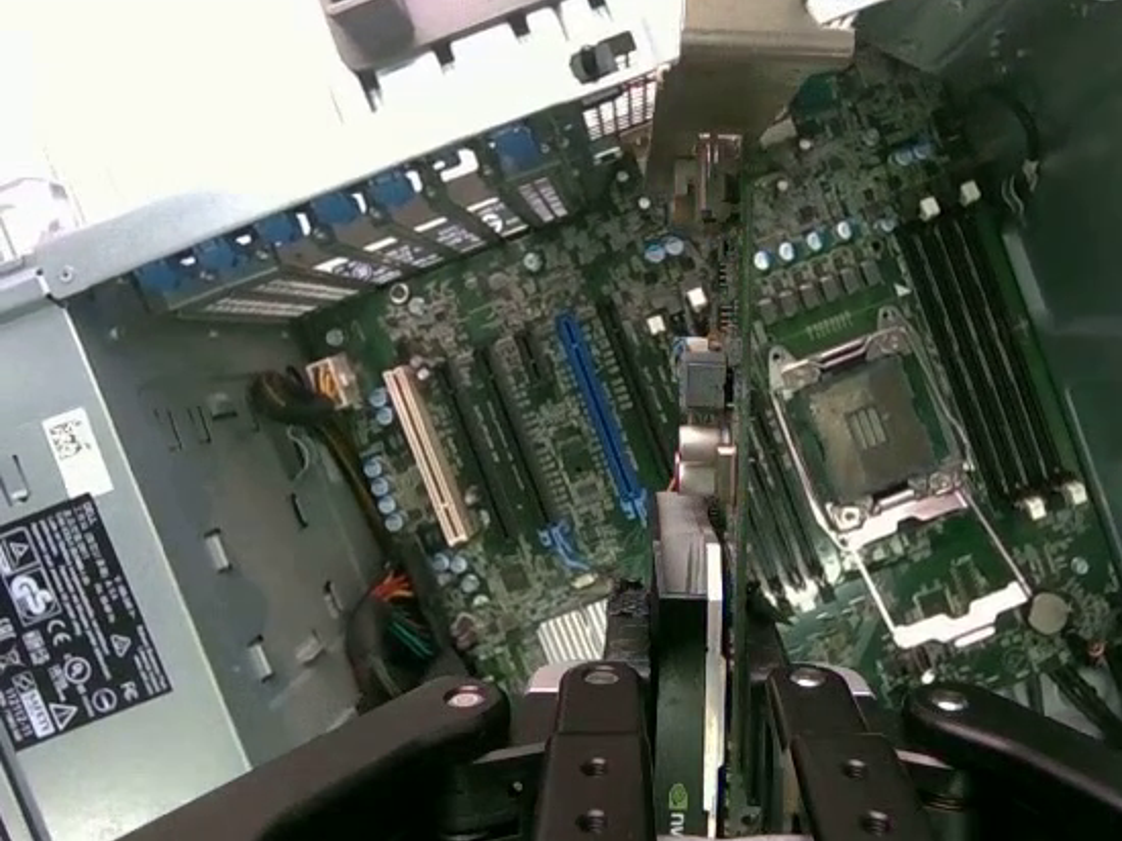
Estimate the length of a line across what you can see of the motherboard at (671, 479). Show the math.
Real size ≈ 30.7 cm
Opposite edges: (431, 581), (1029, 329)
Size in the image = sqrt((1029 - 431)^2 + (581 - 329)^2) = 649 px
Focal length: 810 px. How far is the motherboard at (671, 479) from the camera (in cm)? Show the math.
Distance = focal length * real size / size in the image = 810 * 30.7 / 649 = 38.3 cm
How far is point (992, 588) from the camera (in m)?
0.383
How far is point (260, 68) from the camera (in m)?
0.394
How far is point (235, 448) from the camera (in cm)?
29.7
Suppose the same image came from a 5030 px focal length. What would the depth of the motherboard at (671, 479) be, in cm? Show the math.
Distance = focal length * real size / size in the image = 5030 * 30.7 / 649 = 237.9 cm
